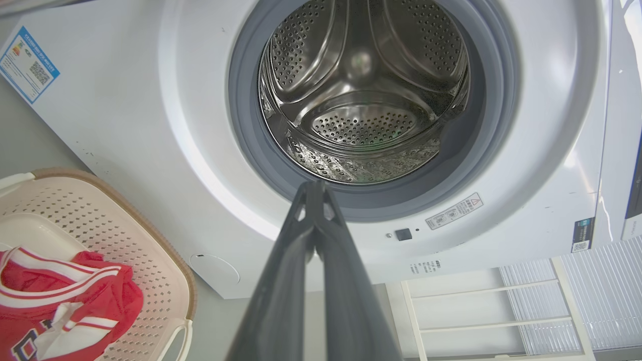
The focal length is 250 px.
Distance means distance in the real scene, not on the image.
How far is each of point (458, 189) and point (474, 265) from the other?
144mm

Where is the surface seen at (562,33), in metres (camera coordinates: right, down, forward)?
(0.232, -0.141, 0.225)

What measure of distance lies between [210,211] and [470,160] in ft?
1.30

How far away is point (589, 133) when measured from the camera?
0.26 meters

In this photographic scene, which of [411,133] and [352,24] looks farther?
[411,133]

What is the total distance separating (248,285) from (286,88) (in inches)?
20.01

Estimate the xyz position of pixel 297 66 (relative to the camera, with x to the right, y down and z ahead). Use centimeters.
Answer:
(-6.3, -30.2, 64.9)

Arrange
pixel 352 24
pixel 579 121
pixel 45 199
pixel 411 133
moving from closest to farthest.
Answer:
pixel 579 121
pixel 45 199
pixel 352 24
pixel 411 133

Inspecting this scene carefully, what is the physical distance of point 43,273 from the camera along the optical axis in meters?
0.29

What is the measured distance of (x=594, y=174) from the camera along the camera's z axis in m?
0.28

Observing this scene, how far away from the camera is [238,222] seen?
0.42 m

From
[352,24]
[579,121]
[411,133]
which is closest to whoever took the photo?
[579,121]

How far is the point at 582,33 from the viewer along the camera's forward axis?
0.708 feet

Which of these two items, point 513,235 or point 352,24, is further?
point 352,24

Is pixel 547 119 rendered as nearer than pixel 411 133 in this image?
Yes

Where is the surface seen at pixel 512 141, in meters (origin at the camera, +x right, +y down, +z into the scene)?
(0.229, -0.046, 0.294)

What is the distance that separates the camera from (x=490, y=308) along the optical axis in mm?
1769

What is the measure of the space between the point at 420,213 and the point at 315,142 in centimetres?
44.7

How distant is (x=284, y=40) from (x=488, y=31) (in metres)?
0.51

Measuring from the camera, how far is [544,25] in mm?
225

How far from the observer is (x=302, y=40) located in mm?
614

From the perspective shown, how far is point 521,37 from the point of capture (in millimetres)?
235

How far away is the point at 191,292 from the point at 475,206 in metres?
0.46
